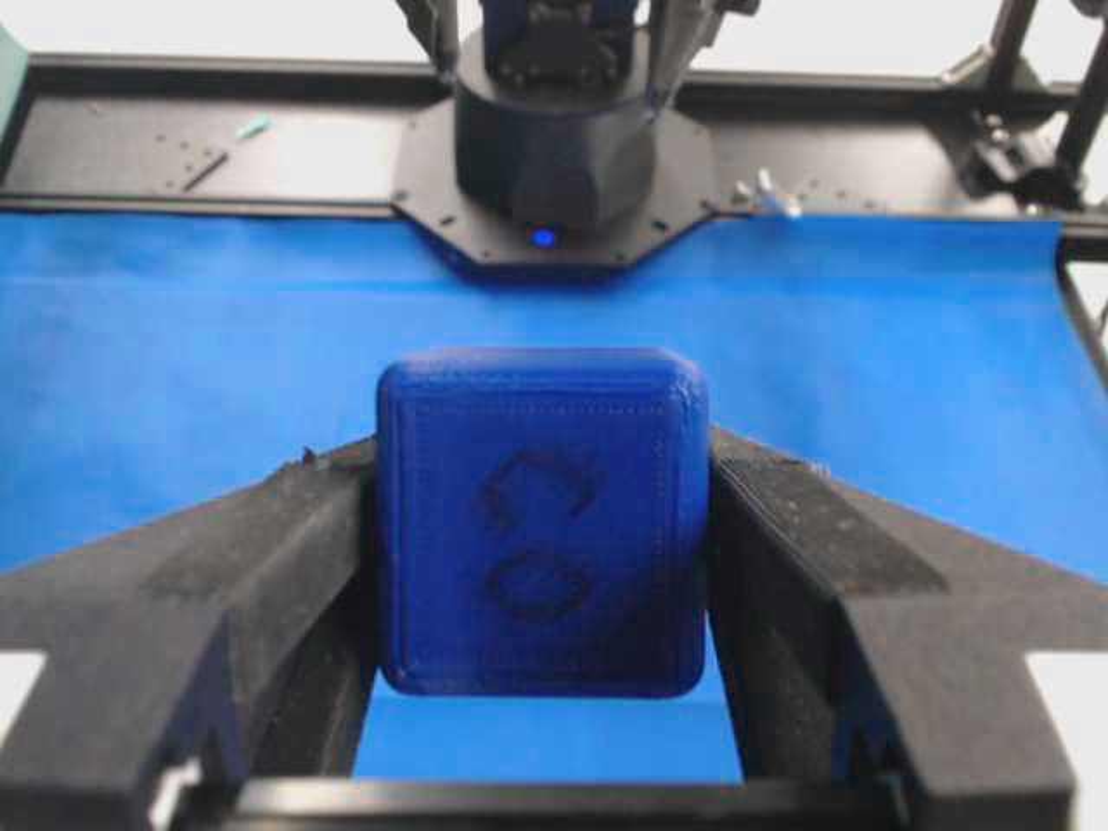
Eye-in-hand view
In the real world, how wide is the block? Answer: 3.9 cm
